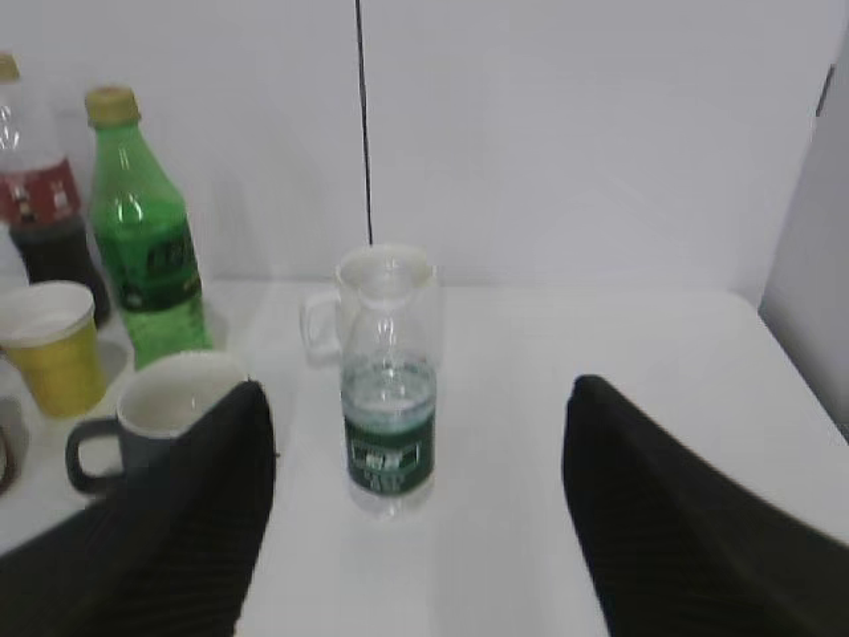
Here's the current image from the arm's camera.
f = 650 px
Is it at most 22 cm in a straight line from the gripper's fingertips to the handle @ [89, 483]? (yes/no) No
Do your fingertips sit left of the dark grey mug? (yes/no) No
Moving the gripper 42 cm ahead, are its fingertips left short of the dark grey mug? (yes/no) No
